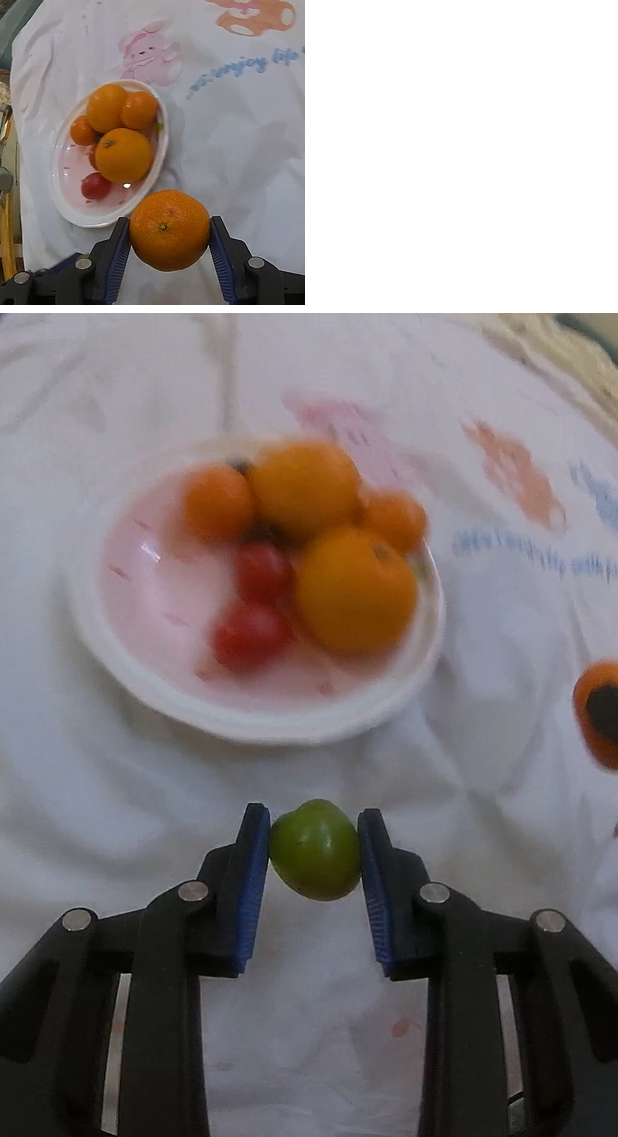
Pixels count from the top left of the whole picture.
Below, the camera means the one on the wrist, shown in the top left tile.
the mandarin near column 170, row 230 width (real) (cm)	4.1
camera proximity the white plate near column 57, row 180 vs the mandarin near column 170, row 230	mandarin
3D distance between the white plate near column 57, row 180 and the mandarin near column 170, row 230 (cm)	25.0
